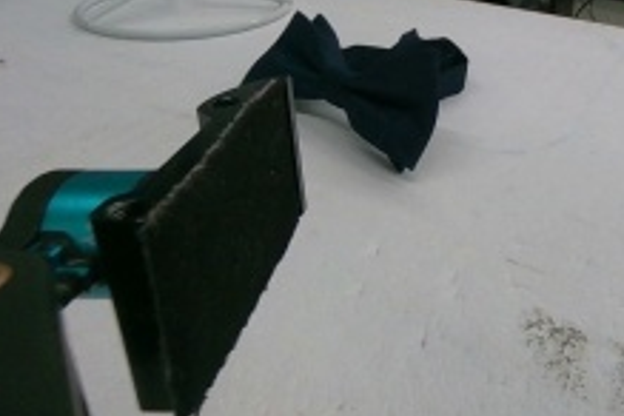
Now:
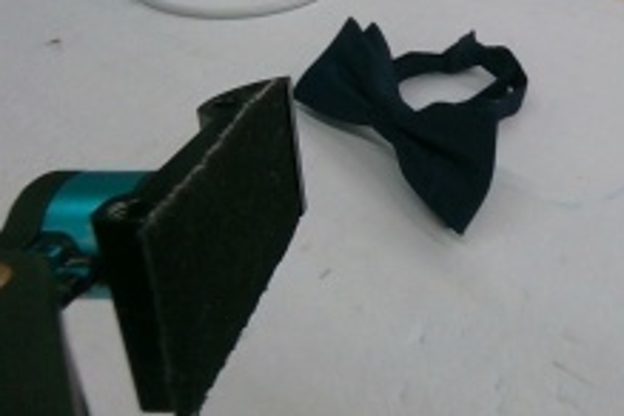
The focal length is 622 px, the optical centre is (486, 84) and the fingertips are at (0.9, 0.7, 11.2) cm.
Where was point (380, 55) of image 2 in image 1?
[328, 37]
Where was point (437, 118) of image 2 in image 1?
[384, 75]
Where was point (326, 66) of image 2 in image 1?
[276, 56]
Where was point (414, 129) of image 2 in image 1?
[363, 86]
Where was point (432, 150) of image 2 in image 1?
[381, 103]
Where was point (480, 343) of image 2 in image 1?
[434, 251]
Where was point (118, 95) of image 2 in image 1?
[65, 96]
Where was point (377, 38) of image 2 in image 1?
[324, 26]
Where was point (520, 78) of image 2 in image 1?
[460, 58]
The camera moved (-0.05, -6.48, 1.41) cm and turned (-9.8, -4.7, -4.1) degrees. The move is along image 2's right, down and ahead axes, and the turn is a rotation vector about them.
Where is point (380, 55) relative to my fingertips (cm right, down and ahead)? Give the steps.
In image 1: (328, 37)
Lens distortion: small
Corrected for the turn = (328, 37) rotated by (9.8, 4.7, 4.1) degrees = (385, -80)
Parallax in y = -80 − 55 = -135 px
Pixels from centre = -80 − 84 = -164 px
Depth = (focal length × move down − pixels from centre × move ahead) / parallax = (622 × (-6.48) − (-164) × 1.41) / (-135) = (-4030.56 − (-231.24)) / (-135) = -3799.32 / (-135) = 28.1 cm
Right of the camera = (x − centre x) × depth / focal length = (380 − 486) × 28.1 / 622 = -4.8 cm
Down from the camera = (y − centre y) × depth / focal length = (55 − 84) × 28.1 / 622 = -1.3 cm
Offset = (right, down, depth) − fingertips = (-4.8, -1.3, 28.1) − (0.9, 0.7, 11.2) = (-5.7, -2.0, 16.9) cm
Between the fingers? no
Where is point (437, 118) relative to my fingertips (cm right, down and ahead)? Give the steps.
In image 1: (384, 75)
Lens distortion: small
Corrected for the turn = (384, 75) rotated by (9.8, 4.7, 4.1) degrees = (439, -38)
Parallax in y = -38 − 118 = -156 px
Pixels from centre = -38 − 84 = -122 px
Depth = (focal length × move down − pixels from centre × move ahead) / parallax = (622 × (-6.48) − (-122) × 1.41) / (-156) = (-4030.56 − (-172.02)) / (-156) = -3858.54 / (-156) = 24.7 cm
Right of the camera = (x − centre x) × depth / focal length = (437 − 486) × 24.7 / 622 = -1.9 cm
Down from the camera = (y − centre y) × depth / focal length = (118 − 84) × 24.7 / 622 = 1.4 cm
Offset = (right, down, depth) − fingertips = (-1.9, 1.4, 24.7) − (0.9, 0.7, 11.2) = (-2.8, 0.7, 13.5) cm
Between the fingers? no
